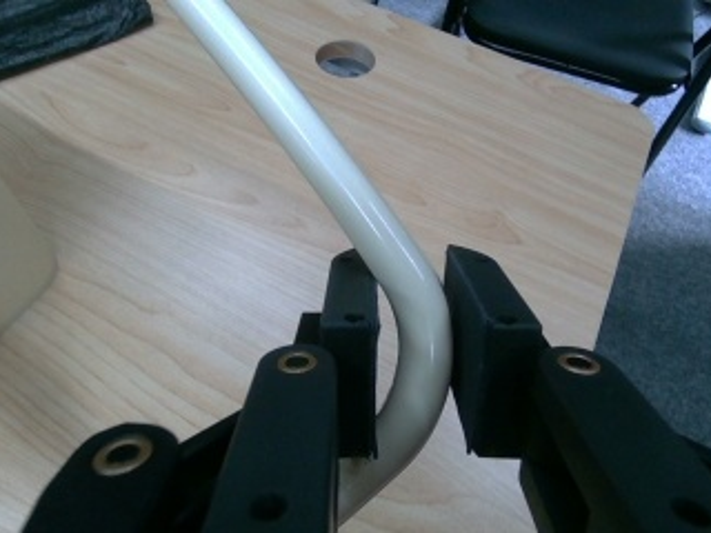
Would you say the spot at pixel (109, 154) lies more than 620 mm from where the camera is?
no

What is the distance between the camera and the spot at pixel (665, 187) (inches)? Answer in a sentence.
From the lens, the spot at pixel (665, 187) is about 47.1 in away.

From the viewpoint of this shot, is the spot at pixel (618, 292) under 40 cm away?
no

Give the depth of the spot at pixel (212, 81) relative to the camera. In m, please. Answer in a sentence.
The spot at pixel (212, 81) sits 0.374 m from the camera.

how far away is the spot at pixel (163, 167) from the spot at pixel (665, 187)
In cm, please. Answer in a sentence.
The spot at pixel (665, 187) and the spot at pixel (163, 167) are 126.7 cm apart.

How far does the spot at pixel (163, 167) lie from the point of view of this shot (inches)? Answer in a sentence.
The spot at pixel (163, 167) is at a depth of 12.8 in.

